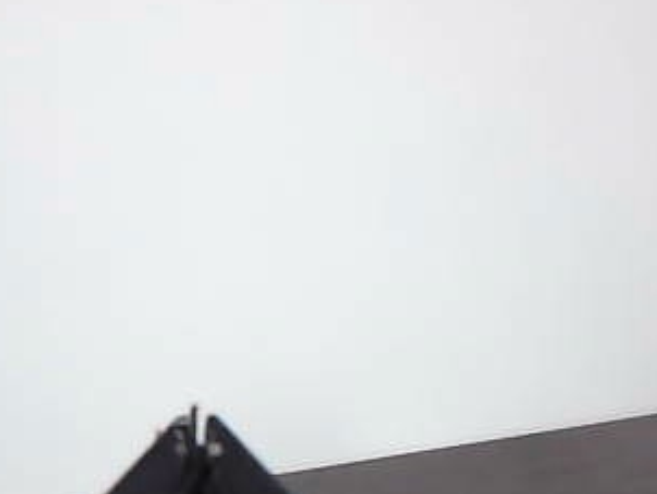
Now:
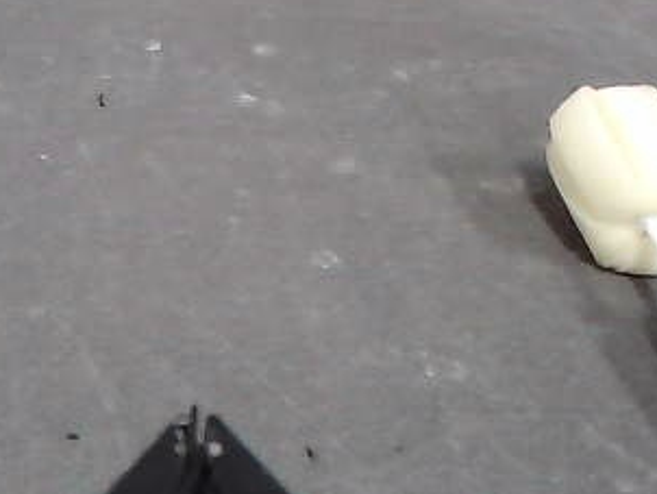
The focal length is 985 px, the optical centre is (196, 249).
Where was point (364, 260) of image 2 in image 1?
out of view
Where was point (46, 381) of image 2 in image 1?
out of view
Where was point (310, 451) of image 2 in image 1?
out of view
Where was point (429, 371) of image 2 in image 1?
out of view
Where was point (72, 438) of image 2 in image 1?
out of view
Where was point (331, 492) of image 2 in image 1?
out of view
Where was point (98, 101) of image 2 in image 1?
out of view
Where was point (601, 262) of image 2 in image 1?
out of view
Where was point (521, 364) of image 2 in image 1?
out of view
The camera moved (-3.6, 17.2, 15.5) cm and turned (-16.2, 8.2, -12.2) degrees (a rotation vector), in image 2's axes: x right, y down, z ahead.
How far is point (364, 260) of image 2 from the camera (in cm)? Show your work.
Same point in image 1: out of view, so can't triangulate
Estimated depth ≈ 39.1 cm
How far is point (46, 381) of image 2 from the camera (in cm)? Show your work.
Same point in image 1: out of view, so can't triangulate
Estimated depth ≈ 31.7 cm
